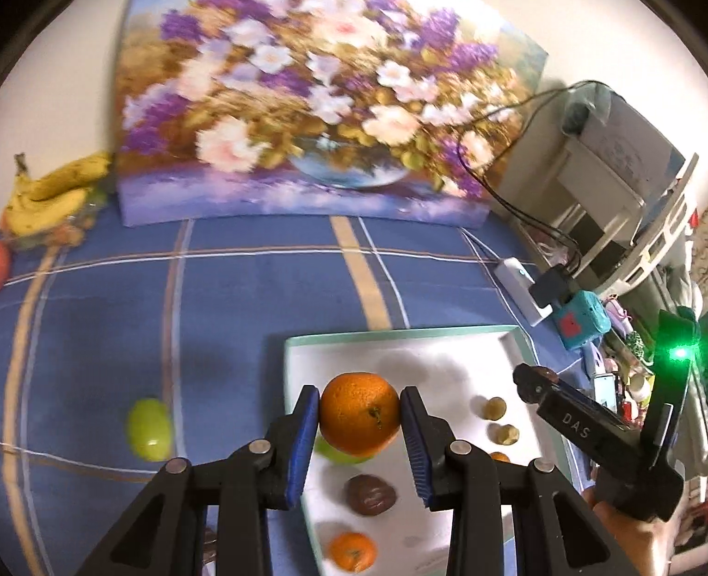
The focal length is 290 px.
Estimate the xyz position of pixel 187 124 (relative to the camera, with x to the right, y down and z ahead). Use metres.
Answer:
(-0.185, -0.190, 0.240)

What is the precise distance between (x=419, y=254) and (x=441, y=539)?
34.5 centimetres

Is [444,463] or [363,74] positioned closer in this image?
[444,463]

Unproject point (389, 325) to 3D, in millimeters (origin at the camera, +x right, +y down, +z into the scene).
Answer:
(36, 39, 291)

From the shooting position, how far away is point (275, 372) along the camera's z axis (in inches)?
9.09

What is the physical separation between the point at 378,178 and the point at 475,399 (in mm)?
304

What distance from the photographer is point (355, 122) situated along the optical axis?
30.9 centimetres

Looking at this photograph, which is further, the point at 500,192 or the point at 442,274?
the point at 500,192

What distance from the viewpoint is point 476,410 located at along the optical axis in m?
0.259

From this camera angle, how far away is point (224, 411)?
0.645 ft

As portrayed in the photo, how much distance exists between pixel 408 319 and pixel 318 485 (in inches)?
7.56

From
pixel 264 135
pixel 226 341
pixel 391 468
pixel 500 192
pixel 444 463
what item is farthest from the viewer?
pixel 500 192

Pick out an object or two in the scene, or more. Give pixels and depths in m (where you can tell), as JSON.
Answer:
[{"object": "dark brown fruit", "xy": [370, 494], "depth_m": 0.161}, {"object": "flower painting", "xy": [305, 108], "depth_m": 0.279}, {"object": "green fruit", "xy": [337, 453]}]

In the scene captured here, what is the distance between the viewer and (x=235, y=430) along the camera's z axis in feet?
0.623

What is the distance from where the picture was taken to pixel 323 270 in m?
0.315

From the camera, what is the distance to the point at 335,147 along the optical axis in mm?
324

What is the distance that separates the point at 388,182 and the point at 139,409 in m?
0.386

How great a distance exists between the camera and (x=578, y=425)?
10.5cm
